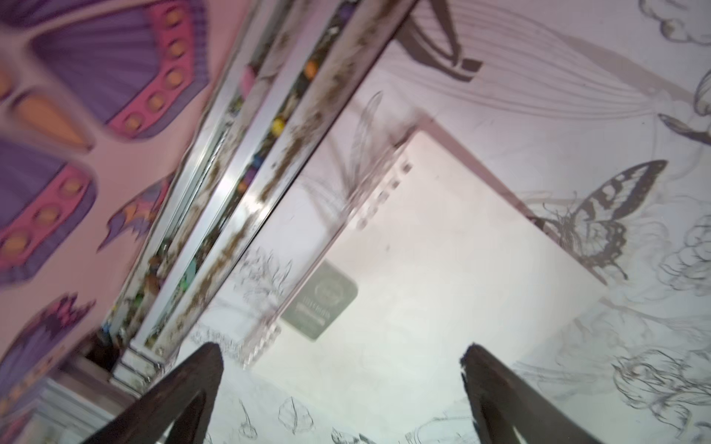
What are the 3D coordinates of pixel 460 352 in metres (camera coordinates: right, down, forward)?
(0.082, 0.089, 0.176)

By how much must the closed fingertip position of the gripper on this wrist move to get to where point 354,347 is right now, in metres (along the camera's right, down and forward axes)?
(0.008, 0.037, 0.085)

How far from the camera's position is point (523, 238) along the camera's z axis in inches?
5.47

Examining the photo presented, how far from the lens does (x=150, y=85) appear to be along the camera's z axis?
129 millimetres

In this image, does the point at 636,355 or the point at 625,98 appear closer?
the point at 625,98

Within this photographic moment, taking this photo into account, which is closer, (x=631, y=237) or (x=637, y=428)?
(x=631, y=237)

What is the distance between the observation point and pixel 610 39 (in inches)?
4.19

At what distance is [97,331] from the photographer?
287 mm

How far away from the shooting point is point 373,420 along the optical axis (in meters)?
0.21

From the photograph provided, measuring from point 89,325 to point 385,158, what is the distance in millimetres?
336

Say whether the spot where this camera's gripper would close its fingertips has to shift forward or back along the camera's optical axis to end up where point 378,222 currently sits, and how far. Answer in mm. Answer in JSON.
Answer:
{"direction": "forward", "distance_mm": 46}

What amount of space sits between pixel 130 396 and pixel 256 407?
164 mm

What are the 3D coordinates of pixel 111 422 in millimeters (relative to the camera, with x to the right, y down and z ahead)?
(-57, 47, 61)

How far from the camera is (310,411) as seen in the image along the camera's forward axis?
0.22m

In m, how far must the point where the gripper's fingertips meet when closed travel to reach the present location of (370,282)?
0.07

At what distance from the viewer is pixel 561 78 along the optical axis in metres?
0.11

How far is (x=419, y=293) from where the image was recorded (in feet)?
0.52

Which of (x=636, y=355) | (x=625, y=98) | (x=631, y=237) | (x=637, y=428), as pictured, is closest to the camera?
(x=625, y=98)

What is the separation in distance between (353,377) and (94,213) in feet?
0.67

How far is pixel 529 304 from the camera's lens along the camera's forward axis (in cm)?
15.7

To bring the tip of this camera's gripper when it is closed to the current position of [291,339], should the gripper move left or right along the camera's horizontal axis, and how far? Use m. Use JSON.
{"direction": "left", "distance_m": 0.039}

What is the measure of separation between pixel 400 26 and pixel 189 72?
0.404 ft

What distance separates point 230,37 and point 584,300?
0.891 feet

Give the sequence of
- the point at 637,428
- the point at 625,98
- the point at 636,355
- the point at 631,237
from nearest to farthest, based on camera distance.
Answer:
the point at 625,98 → the point at 631,237 → the point at 636,355 → the point at 637,428

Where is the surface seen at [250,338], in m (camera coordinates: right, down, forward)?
(-0.073, 0.089, 0.196)

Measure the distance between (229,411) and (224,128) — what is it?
0.797ft

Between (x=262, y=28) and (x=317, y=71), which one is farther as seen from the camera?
(x=262, y=28)
